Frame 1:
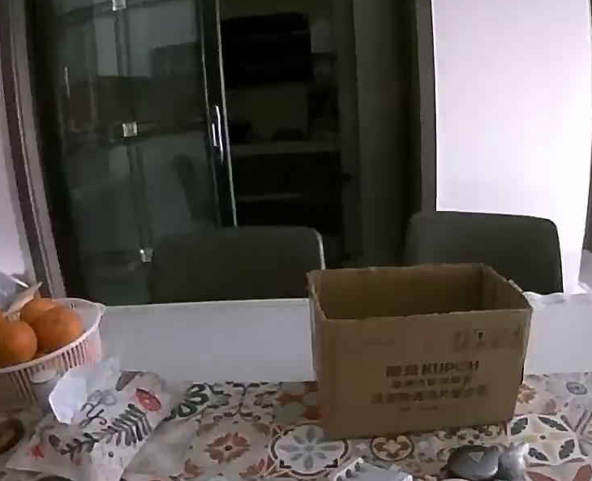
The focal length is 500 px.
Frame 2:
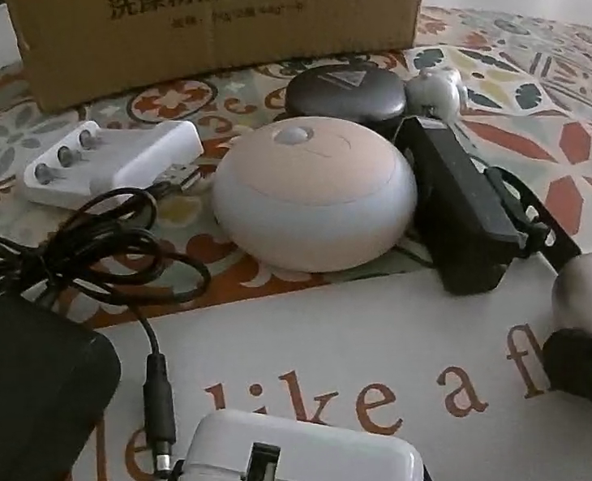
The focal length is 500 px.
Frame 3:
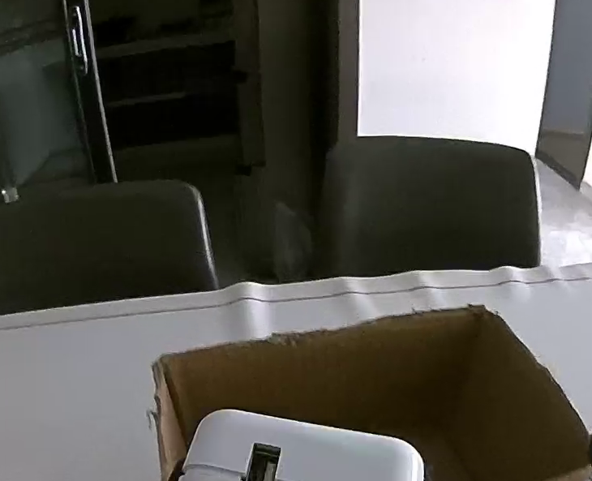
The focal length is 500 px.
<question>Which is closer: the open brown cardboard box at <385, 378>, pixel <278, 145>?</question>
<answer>The open brown cardboard box at <385, 378>.</answer>
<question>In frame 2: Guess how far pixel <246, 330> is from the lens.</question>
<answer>Around 0.15 metres.</answer>
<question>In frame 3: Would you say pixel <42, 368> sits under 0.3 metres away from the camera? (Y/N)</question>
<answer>N.</answer>
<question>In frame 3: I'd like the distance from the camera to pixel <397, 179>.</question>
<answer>Around 0.80 metres.</answer>
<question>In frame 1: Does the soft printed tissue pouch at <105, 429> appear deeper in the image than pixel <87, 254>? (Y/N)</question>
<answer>N.</answer>
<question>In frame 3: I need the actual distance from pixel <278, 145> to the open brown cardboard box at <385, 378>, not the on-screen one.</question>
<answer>Around 1.37 metres.</answer>
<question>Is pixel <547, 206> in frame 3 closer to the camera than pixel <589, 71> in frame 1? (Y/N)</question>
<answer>N.</answer>
